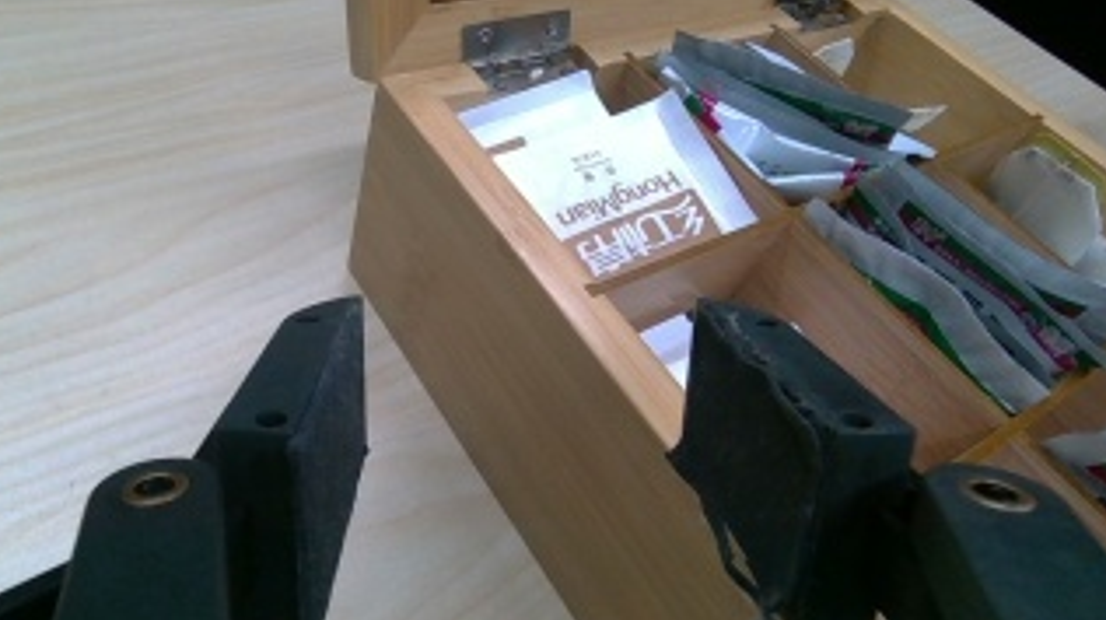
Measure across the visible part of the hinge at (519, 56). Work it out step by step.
Real size ≈ 2.0 cm
Opposite edges: (513, 18), (524, 87)
Size in the image = sqrt((524 - 513)^2 + (87 - 18)^2) = 70 px
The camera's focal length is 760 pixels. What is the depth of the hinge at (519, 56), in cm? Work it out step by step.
Distance from the camera = focal length * real size / size in the image = 760 * 2.0 / 70 = 21.7 cm
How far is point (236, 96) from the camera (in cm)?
29.1
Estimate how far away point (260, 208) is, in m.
0.258
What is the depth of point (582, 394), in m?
0.162
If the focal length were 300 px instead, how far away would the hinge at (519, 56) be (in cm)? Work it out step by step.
Distance from the camera = focal length * real size / size in the image = 300 * 2.0 / 70 = 8.6 cm
